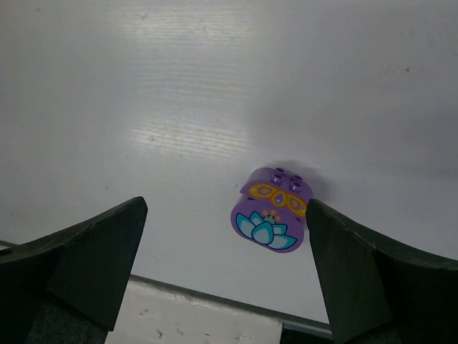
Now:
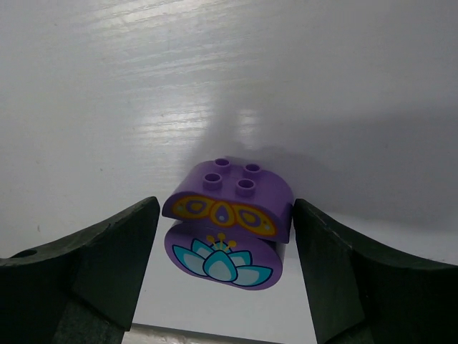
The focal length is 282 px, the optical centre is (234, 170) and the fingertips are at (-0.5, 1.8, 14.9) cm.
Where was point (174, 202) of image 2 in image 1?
[251, 185]
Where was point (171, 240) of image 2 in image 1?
[238, 209]
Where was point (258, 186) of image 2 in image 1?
[302, 188]
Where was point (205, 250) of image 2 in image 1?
[258, 220]
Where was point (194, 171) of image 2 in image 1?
[259, 171]
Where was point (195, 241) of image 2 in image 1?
[254, 213]
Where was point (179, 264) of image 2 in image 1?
[236, 227]
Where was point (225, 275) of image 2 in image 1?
[264, 239]
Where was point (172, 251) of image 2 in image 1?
[235, 217]
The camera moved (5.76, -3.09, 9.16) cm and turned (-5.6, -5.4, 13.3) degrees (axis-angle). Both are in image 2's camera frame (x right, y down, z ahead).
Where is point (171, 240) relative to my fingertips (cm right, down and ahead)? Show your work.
In image 1: (238, 209)
Lens distortion: small
Without the rotation = (238, 209) rotated by (5.6, 5.4, -13.3) degrees = (270, 177)
Disparity in x = 270 - 171 = 99 px
Pixels from centre = 270 - 234 = 36 px
Depth = (focal length * move right - pixels from centre * move ahead) / disparity = (282 * 5.76 - 36 * 9.16) / 99 = (1624.32 - 329.76) / 99 = 1294.56 / 99 = 13.1 cm
Right of the camera = (x - centre x) * depth / focal length = (171 - 234) * 13.1 / 282 = -2.9 cm
Down from the camera = (y - centre y) * depth / focal length = (240 - 170) * 13.1 / 282 = 3.3 cm
Offset = (right, down, depth) - fingertips = (-2.9, 3.3, 13.1) - (-0.5, 1.8, 14.9) = (-2.4, 1.5, -1.8) cm
Is that point where the fingertips would close? maybe
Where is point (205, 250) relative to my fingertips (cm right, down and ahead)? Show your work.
In image 1: (258, 220)
Lens distortion: small
Without the rotation = (258, 220) rotated by (5.6, 5.4, -13.3) degrees = (292, 183)
Disparity in x = 292 - 205 = 87 px
Pixels from centre = 292 - 234 = 58 px
Depth = (focal length * move right - pixels from centre * move ahead) / disparity = (282 * 5.76 - 58 * 9.16) / 87 = (1624.32 - 531.28) / 87 = 1093.04 / 87 = 12.6 cm
Right of the camera = (x - centre x) * depth / focal length = (205 - 234) * 12.6 / 282 = -1.3 cm
Down from the camera = (y - centre y) * depth / focal length = (250 - 170) * 12.6 / 282 = 3.6 cm
Offset = (right, down, depth) - fingertips = (-1.3, 3.6, 12.6) - (-0.5, 1.8, 14.9) = (-0.8, 1.8, -2.3) cm
Is that point where the fingertips would close? maybe
